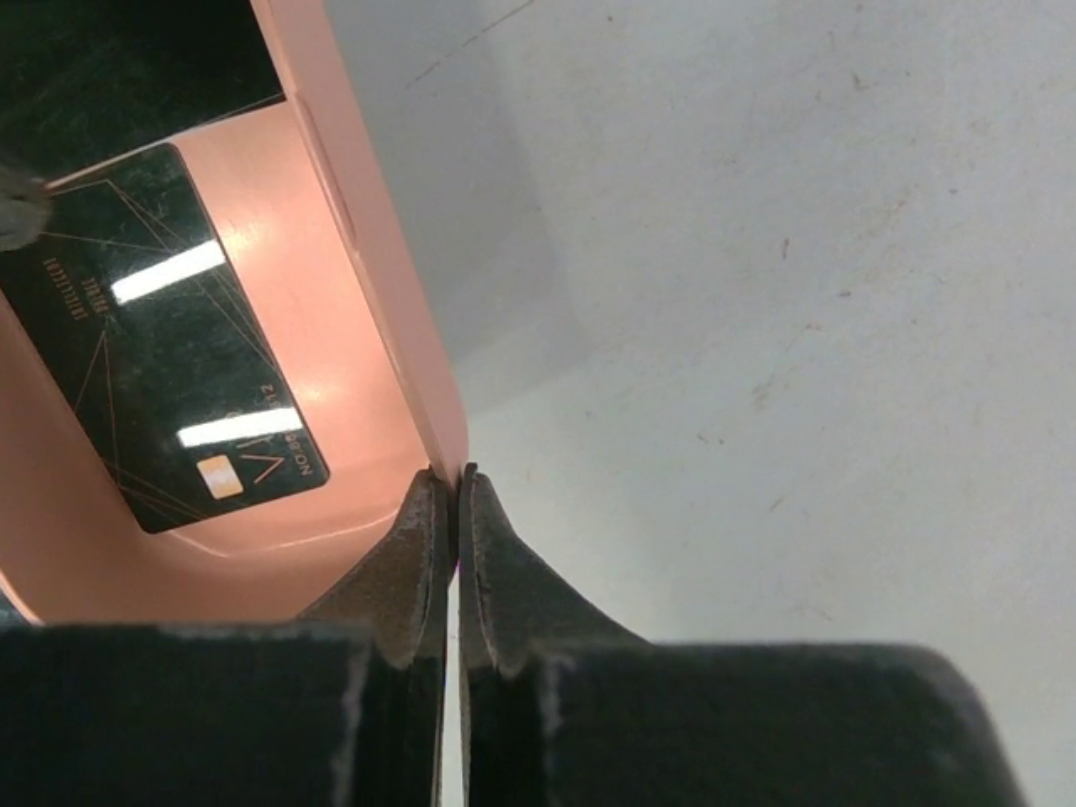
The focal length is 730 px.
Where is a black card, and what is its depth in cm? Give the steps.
Pixel: (121, 290)
Edges: (70, 182), (226, 512)
Apparent size = √((226 - 70)² + (512 - 182)²) = 365 px
Physical size ≈ 8.2 cm
Depth = focal length · physical size / apparent size = 730 · 8.2 / 365 = 16.4 cm
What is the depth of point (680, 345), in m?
0.264
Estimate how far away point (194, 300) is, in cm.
15.7
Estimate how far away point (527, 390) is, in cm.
24.8
